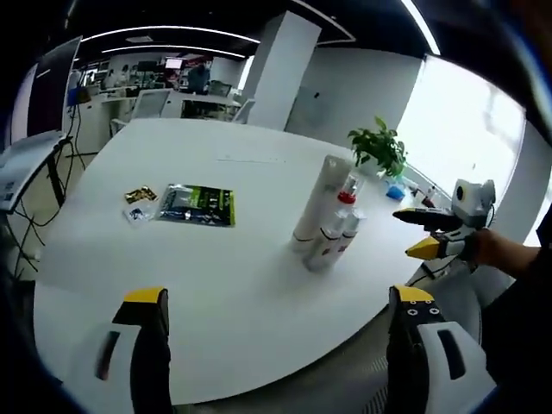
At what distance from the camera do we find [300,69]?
2.501 metres

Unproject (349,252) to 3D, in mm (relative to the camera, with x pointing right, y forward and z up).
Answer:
(158, 383, -102)

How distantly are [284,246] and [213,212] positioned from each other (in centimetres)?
15.5

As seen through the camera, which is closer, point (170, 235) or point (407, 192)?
point (170, 235)

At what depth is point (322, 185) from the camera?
0.258 meters

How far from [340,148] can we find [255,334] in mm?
1520

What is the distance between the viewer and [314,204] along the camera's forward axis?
279 millimetres

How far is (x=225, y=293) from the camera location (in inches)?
8.95

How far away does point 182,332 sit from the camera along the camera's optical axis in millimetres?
159

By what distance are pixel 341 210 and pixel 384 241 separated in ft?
1.022

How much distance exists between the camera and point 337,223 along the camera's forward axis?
10.08 inches

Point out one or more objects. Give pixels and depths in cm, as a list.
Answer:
- white table [216, 285]: 23.2 cm
- green packet [199, 204]: 35.4 cm
- potted plant [380, 150]: 90.0 cm
- small bottles [326, 248]: 27.7 cm
- tube [314, 205]: 28.0 cm
- red-collared bottle [342, 214]: 25.4 cm

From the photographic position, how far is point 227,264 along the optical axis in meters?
0.268

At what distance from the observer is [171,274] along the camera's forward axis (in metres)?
0.217

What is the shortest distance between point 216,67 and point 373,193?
6110 millimetres

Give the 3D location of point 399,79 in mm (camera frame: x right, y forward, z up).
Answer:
(1828, 1808, 1934)

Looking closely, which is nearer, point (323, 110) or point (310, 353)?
point (310, 353)

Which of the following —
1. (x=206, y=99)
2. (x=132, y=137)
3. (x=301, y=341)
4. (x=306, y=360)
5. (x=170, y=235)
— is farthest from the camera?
(x=206, y=99)
